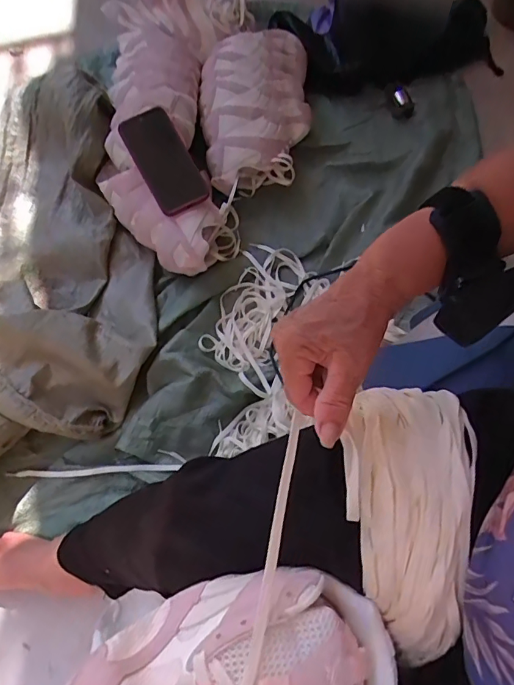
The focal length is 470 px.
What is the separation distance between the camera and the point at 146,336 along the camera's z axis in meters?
0.73

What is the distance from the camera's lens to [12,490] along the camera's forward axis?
71.7 centimetres

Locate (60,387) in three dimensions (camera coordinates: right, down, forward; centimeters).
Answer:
(-28.3, 6.5, 67.4)

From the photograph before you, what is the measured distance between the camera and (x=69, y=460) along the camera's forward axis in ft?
2.34

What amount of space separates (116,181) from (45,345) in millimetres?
289

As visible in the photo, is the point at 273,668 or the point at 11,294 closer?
the point at 273,668

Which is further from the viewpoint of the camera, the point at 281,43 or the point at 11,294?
the point at 281,43

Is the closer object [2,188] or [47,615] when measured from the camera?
[47,615]

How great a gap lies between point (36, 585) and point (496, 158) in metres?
0.69

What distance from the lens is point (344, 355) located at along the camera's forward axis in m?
0.30

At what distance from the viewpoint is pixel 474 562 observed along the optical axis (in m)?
0.32

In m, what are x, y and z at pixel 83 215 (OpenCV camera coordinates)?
(-0.297, -0.218, 0.802)

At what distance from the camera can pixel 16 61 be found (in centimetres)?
101.9

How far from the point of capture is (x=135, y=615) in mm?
603

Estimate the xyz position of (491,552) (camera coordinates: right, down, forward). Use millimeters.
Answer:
(153, 137, 306)

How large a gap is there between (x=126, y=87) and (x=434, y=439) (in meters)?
0.76

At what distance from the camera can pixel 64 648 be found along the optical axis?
0.65 metres

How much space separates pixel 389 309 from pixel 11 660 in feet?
2.32

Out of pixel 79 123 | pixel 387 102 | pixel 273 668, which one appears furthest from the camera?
pixel 387 102

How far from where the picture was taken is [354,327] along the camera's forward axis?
0.30 m

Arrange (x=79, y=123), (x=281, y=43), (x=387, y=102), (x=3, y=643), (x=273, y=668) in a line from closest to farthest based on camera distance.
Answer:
(x=273, y=668)
(x=3, y=643)
(x=79, y=123)
(x=281, y=43)
(x=387, y=102)

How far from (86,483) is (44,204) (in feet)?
1.55

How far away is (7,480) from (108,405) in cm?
20.1
